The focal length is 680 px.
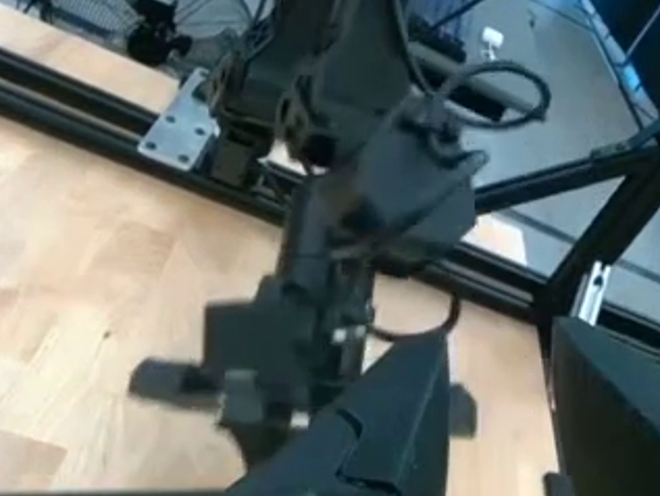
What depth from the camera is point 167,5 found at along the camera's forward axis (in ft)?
5.974

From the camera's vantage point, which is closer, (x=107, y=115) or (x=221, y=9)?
(x=107, y=115)

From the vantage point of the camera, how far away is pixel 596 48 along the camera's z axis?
4.878 meters

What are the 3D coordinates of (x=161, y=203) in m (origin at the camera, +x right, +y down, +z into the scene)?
(-0.149, -0.041, 0.639)

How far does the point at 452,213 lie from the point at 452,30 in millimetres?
781

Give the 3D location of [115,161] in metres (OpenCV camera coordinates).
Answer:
(-0.194, -0.081, 0.656)

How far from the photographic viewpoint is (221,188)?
0.663 m

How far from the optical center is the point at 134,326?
53.0 cm

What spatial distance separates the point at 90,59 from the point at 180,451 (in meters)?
0.467

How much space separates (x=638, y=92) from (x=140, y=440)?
4.582 m

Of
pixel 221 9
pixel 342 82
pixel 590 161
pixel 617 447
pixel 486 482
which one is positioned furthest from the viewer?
pixel 221 9

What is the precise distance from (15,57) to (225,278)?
12.12 inches

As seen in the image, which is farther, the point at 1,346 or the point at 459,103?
the point at 459,103

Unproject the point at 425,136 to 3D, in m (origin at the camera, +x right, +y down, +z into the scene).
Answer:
(0.048, -0.055, 0.331)

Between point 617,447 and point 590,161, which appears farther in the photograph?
point 590,161

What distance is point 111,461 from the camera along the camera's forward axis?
44.9cm

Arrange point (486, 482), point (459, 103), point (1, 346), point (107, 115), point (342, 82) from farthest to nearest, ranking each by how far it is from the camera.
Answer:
point (459, 103) → point (107, 115) → point (486, 482) → point (1, 346) → point (342, 82)

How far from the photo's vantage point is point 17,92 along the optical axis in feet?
2.153

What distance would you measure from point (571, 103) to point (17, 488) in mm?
4016

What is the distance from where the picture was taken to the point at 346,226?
1.102ft

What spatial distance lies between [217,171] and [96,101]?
140mm

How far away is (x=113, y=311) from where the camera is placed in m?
0.533

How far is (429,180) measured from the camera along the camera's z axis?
0.325 metres
